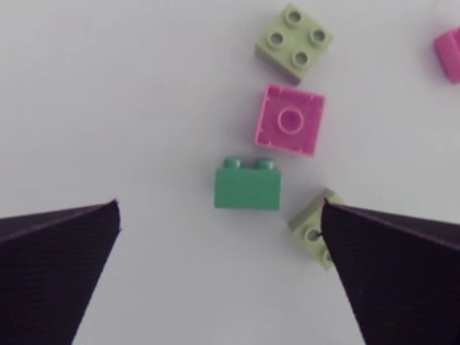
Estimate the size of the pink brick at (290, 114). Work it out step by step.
True span ≈ 3.1 cm
Edge pixels: (283, 148), (296, 89)
Span in pixels = √((296 − 283)² + (148 − 89)²) = 60 px
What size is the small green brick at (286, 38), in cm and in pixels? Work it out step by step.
True span ≈ 2.9 cm
Edge pixels: (271, 27), (316, 61)
Span in pixels = √((316 − 271)² + (61 − 27)²) = 56 px
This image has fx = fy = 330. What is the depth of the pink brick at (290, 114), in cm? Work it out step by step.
Distance from the camera = focal length × true span / span in pixels = 330 × 3.1 / 60 = 17.1 cm
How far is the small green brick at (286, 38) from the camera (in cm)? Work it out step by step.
Distance from the camera = focal length × true span / span in pixels = 330 × 2.9 / 56 = 17.1 cm
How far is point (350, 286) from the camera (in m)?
0.08
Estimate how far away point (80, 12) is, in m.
0.20
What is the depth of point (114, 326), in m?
0.19
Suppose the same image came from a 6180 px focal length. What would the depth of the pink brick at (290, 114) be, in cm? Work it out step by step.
Distance from the camera = focal length × true span / span in pixels = 6180 × 3.1 / 60 = 319.3 cm
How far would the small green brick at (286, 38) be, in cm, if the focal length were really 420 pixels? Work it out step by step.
Distance from the camera = focal length × true span / span in pixels = 420 × 2.9 / 56 = 21.8 cm
